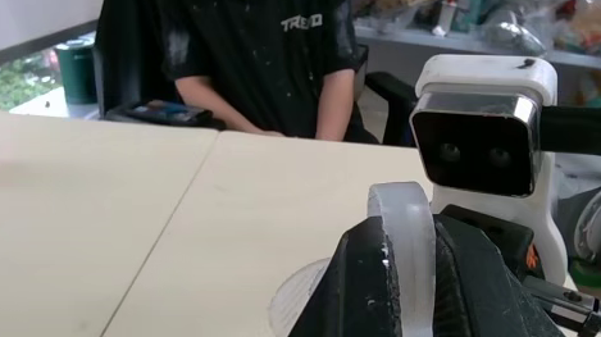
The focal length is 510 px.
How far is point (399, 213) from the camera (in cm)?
9.5
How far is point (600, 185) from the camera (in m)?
0.253
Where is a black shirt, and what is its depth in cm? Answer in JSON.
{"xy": [255, 26], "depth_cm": 100.5}
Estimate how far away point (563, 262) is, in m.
0.198
